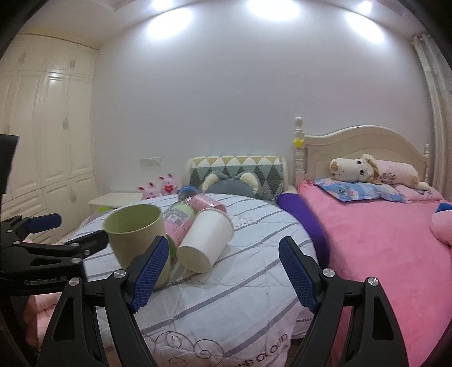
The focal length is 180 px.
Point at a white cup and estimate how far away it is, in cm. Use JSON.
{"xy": [211, 232], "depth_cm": 24.2}
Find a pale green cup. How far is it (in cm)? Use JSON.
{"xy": [132, 235], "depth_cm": 15.6}
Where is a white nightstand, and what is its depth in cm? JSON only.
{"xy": [113, 200], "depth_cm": 140.8}
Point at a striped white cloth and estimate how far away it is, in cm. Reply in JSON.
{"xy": [239, 314], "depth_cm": 15.6}
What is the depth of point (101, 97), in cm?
141.5
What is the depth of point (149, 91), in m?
1.302
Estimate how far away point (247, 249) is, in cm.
28.1
